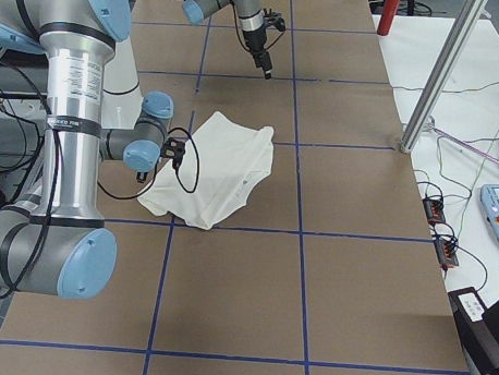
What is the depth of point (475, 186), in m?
1.474
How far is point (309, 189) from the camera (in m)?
1.338
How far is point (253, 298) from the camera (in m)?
1.108
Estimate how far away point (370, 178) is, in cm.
136.6
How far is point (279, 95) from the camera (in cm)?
163.6
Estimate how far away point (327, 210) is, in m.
1.285
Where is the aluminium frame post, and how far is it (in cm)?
(476, 1), 102.0 cm
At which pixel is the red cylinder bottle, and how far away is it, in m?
(386, 21), 2.055 m
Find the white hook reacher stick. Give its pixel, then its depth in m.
(431, 124), 1.654 m
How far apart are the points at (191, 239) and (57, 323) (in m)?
0.435
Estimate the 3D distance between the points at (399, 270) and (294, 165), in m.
0.499
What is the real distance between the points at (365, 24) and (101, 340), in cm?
188.0
